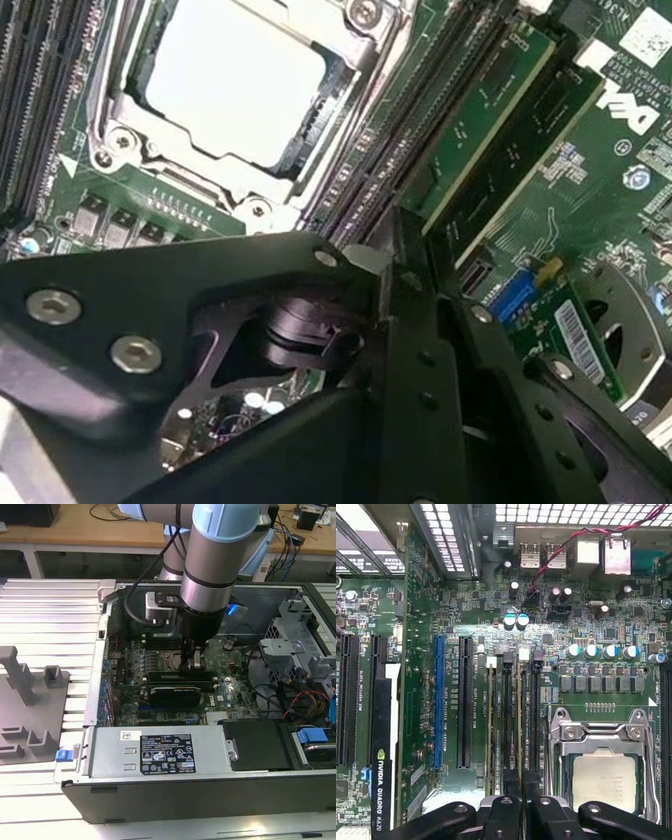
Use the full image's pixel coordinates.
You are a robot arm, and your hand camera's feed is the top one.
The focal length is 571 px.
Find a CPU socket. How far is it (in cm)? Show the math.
Position in the image: (233, 74)
Edge pixels: (110, 38), (373, 104)
Size in the image = sqrt((373 - 110)**2 + (104 - 38)**2) = 271 px
True size ~ 7.7 cm
Depth = focal length * true size / size in the image = 571 * 7.7 / 271 = 16.2 cm
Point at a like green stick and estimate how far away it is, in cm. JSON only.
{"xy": [485, 110], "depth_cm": 15.7}
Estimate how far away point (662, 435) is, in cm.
21.9
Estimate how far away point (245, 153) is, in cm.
17.4
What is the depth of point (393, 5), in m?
0.152
